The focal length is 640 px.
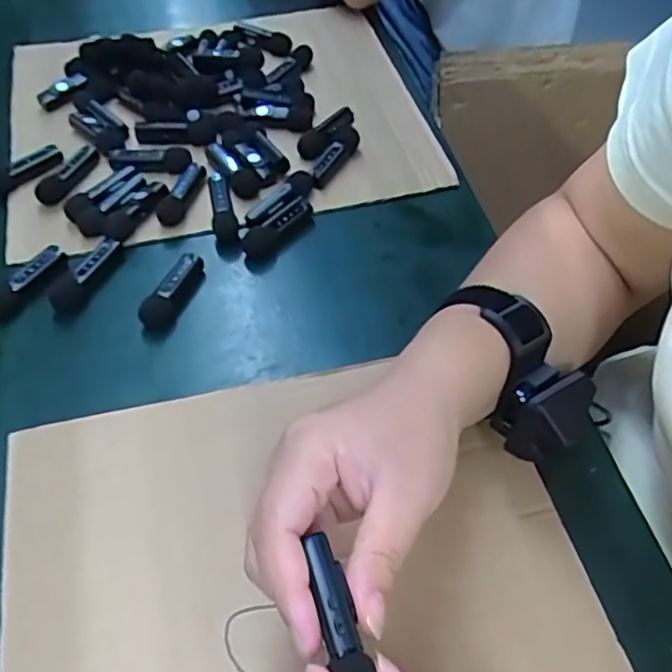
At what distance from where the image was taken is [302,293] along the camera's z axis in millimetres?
456

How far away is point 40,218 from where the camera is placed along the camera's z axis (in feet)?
1.61

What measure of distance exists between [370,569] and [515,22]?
770 mm

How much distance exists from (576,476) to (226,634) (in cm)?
21.5

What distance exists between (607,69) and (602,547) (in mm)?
587

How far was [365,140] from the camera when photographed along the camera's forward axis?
53.4cm

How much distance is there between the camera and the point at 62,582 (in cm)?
33.6

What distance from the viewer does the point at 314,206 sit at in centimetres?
49.9

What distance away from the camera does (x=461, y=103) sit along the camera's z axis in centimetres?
72.5

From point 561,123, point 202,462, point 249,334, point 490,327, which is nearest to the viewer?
point 490,327

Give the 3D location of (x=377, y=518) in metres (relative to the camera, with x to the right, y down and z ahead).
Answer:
(0.016, 0.070, 0.248)

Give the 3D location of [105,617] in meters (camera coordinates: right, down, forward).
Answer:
(-0.118, 0.144, 0.327)

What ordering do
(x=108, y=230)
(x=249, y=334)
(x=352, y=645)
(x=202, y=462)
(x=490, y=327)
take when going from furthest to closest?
(x=108, y=230) → (x=249, y=334) → (x=202, y=462) → (x=490, y=327) → (x=352, y=645)

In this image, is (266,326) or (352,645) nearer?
(352,645)

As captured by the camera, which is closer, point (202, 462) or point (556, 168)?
point (202, 462)

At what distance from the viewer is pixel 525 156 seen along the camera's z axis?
0.76 m

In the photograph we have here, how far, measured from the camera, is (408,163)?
0.52 meters

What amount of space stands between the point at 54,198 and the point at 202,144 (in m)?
0.13

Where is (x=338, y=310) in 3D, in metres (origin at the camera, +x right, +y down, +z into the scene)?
(0.001, -0.018, 0.449)

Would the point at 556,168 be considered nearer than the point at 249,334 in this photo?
No

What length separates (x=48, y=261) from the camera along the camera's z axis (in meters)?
0.45

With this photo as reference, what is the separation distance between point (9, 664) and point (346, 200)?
36.9 centimetres

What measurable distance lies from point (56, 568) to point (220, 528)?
3.43 inches
